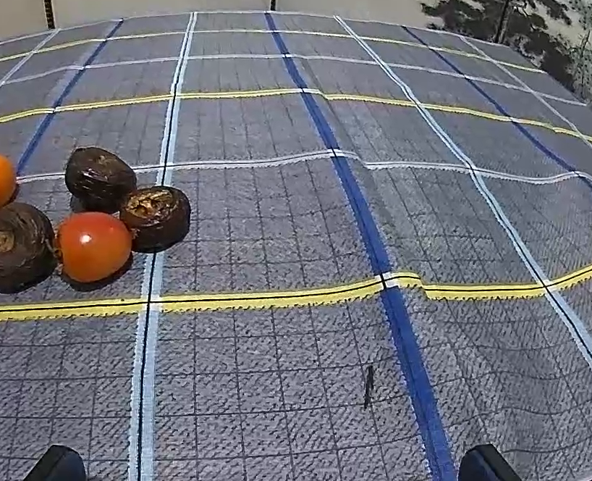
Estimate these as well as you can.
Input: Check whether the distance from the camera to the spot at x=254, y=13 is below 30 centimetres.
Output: no
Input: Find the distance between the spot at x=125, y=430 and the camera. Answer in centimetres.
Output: 14.1 centimetres
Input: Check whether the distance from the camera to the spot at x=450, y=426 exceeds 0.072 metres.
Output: yes
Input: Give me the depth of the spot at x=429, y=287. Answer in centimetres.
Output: 20.9 centimetres
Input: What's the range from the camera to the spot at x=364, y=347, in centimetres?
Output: 17.7 centimetres
